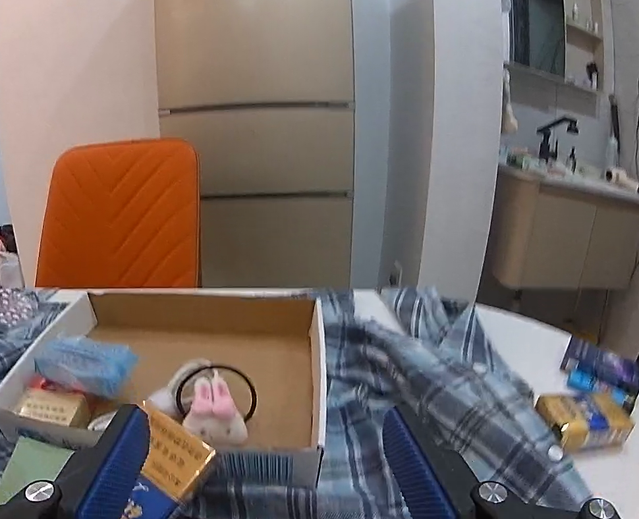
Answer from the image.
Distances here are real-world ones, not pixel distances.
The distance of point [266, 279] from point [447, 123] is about 71.7 centimetres.
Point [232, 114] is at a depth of 98.7 centimetres.
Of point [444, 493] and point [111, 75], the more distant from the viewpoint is point [111, 75].
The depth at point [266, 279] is 115.8 centimetres.
